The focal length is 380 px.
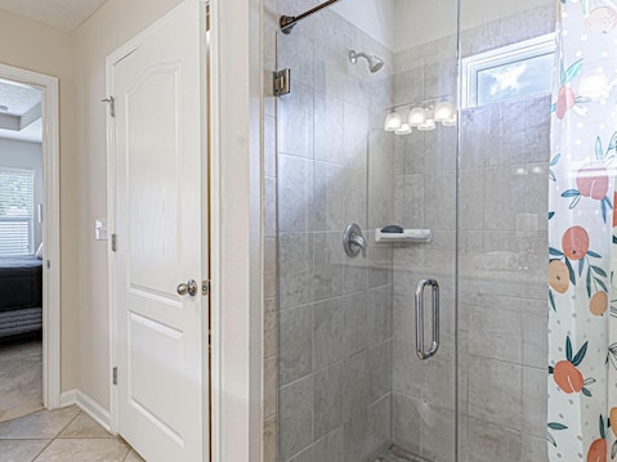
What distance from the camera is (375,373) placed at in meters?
1.96

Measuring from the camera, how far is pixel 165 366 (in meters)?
1.77

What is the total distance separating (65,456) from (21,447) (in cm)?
30

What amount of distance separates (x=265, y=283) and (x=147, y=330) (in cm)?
81

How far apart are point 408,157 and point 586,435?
1.21 metres

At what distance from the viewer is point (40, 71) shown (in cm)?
231

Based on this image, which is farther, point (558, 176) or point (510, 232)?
point (510, 232)

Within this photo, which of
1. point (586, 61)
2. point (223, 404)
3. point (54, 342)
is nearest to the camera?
point (586, 61)

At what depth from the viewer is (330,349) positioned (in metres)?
1.77

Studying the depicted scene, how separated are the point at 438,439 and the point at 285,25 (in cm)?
200

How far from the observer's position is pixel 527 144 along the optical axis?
5.74ft

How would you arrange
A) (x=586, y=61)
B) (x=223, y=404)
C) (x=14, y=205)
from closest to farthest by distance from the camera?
1. (x=586, y=61)
2. (x=223, y=404)
3. (x=14, y=205)

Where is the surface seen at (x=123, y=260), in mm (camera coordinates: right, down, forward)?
(-1034, 164, 2045)

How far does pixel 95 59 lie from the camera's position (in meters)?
2.26

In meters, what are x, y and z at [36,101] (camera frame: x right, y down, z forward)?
(-3.30, -1.58, 4.30)

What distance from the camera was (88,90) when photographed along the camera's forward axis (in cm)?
234

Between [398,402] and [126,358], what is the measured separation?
144 cm

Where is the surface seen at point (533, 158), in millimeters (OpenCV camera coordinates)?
(943, -308, 1730)

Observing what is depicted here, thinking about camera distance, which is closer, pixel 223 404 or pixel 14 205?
pixel 223 404

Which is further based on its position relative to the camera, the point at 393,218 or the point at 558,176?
the point at 393,218

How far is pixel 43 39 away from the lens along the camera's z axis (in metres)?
2.33

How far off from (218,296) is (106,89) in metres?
1.52

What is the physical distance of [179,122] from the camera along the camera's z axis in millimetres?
1649
